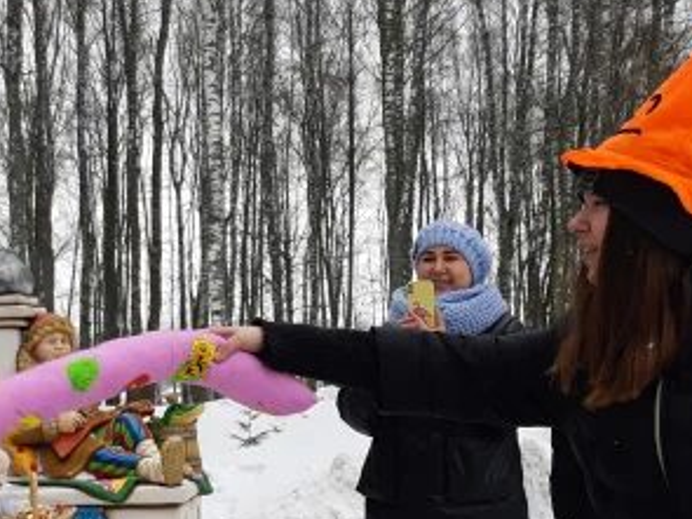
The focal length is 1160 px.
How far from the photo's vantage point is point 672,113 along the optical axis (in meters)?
2.20

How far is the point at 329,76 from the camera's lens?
30299 mm

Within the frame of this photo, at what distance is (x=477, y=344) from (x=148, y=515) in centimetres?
514

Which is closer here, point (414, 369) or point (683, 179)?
point (683, 179)

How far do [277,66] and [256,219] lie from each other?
4048 mm

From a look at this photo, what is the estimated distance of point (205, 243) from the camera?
16.3 meters

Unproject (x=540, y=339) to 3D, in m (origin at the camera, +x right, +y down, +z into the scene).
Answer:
(0.42, 0.18, 2.54)

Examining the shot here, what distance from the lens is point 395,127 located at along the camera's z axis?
16647 millimetres

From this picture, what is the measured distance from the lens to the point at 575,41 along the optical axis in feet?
62.6

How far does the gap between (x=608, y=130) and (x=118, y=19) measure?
11220mm

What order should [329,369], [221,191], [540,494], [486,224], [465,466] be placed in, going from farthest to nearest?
[486,224]
[221,191]
[540,494]
[465,466]
[329,369]

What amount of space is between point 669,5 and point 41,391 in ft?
48.8

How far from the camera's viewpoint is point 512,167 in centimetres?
2434

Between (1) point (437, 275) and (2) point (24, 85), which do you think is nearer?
(1) point (437, 275)

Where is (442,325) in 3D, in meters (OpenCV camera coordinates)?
(0.32, 0.22, 3.91)

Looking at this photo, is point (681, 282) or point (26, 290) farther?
point (26, 290)

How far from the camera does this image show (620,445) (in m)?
2.15

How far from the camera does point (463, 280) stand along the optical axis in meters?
4.17

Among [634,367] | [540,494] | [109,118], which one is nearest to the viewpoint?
[634,367]

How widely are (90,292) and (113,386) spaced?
88.9 ft

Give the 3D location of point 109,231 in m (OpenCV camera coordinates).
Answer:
(-4.82, -0.56, 23.44)

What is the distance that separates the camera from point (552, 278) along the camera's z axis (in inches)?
744

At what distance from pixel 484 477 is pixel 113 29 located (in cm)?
2327
